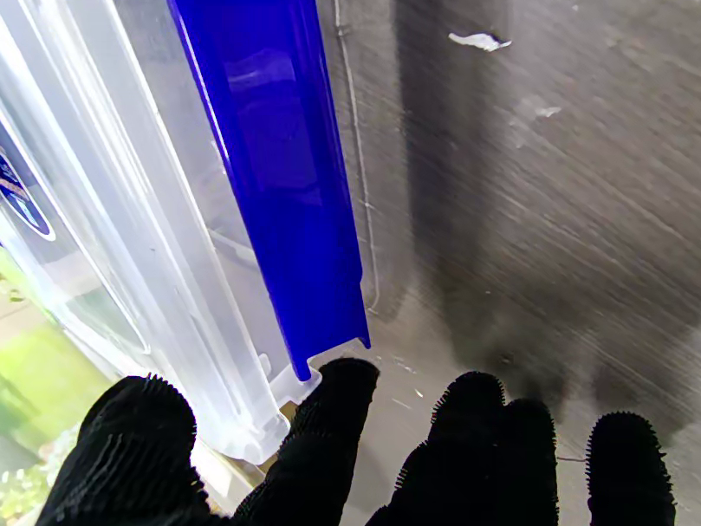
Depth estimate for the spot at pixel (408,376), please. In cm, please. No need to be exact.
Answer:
19 cm.
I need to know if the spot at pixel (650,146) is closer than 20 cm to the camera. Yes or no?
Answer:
Yes.
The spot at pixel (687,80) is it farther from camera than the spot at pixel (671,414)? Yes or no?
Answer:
No.
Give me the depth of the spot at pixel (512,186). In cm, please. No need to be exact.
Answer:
11 cm.
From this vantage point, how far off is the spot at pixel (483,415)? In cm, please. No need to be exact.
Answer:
11 cm.
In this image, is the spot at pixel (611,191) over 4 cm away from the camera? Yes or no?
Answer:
Yes.
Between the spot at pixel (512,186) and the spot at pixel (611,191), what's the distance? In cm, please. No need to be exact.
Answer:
2 cm.
